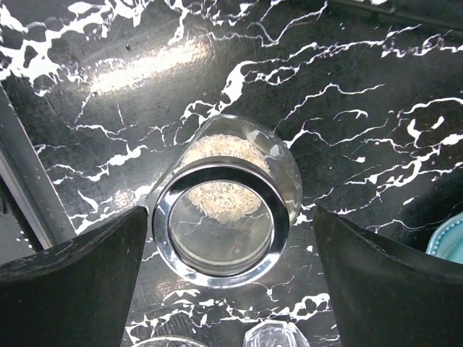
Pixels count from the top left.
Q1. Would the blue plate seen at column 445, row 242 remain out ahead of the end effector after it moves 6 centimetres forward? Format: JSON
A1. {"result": false}

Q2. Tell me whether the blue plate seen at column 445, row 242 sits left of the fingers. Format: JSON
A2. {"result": false}

